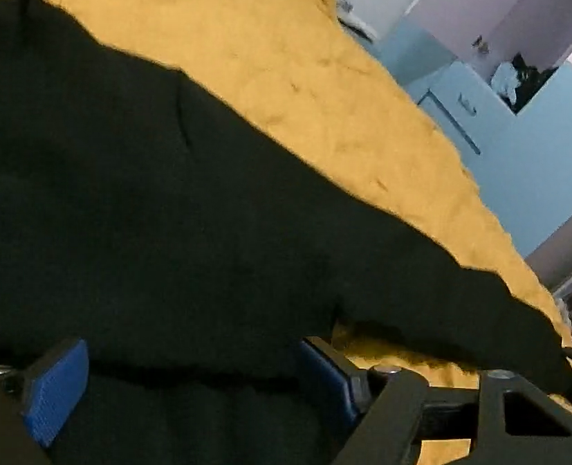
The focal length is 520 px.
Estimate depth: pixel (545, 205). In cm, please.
Around 160.5 centimetres.

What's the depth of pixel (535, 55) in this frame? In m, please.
Its depth is about 2.083 metres.

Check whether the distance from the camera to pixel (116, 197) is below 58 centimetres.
yes

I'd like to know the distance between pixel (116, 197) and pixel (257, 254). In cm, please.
Somewhere around 9.3 centimetres.

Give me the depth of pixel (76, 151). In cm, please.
28.4 centimetres, roughly.

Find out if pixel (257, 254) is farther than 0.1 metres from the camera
yes

